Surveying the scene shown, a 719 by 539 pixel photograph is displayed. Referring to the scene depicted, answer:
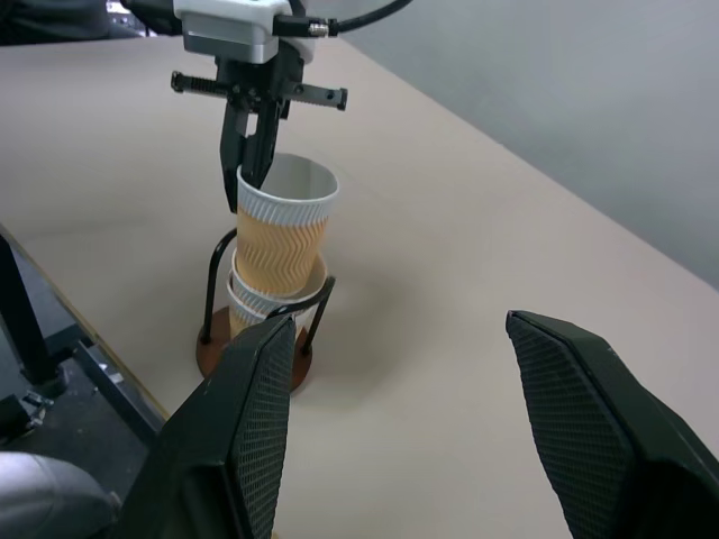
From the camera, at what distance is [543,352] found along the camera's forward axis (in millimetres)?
86

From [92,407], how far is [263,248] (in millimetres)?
1023

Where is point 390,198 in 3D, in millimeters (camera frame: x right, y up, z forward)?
(52, 105, 642)

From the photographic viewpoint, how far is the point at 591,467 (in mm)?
69

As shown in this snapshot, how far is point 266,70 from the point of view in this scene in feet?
0.85

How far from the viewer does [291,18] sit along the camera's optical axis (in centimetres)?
21.2

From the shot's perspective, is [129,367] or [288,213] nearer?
[288,213]

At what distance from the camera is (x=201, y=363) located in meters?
0.38

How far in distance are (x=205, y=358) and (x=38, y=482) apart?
0.913 ft

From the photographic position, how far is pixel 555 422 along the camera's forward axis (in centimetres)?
8.1

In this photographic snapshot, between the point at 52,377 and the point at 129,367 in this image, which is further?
the point at 52,377

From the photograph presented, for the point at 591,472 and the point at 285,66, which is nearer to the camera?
the point at 591,472

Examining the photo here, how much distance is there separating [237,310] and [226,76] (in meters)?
0.16

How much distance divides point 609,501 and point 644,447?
0.037 ft

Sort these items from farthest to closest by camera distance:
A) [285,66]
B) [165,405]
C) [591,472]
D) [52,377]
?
1. [52,377]
2. [165,405]
3. [285,66]
4. [591,472]

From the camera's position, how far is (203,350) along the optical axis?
38.5cm

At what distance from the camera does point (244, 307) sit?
1.042 ft

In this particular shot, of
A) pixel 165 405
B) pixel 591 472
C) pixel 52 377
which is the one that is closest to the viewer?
pixel 591 472

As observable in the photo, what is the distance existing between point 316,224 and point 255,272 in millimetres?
56

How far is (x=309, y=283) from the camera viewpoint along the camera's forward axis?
1.075ft

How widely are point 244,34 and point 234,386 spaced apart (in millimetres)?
186

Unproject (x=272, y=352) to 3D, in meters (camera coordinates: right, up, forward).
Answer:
(-0.016, -0.016, 0.084)

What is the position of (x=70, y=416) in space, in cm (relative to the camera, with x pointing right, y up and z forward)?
(-67.0, -34.3, 103.4)
